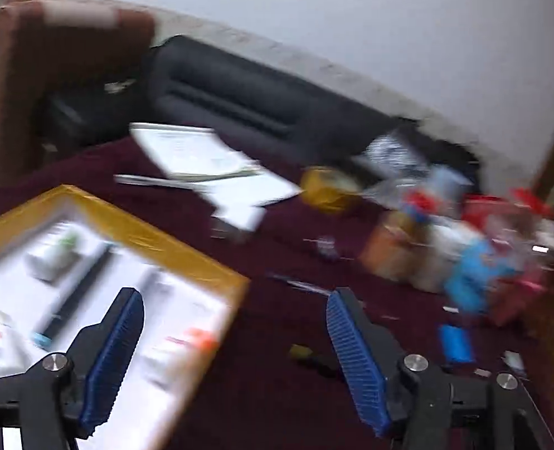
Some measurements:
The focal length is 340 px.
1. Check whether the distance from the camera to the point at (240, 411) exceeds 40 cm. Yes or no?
no
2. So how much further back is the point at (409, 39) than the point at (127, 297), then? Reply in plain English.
135.7 cm farther.
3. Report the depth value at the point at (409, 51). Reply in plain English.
That's 148.4 cm.
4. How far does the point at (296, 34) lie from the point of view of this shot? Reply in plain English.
Approximately 155.7 cm.
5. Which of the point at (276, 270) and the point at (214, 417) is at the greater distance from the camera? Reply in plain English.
Probably the point at (276, 270).
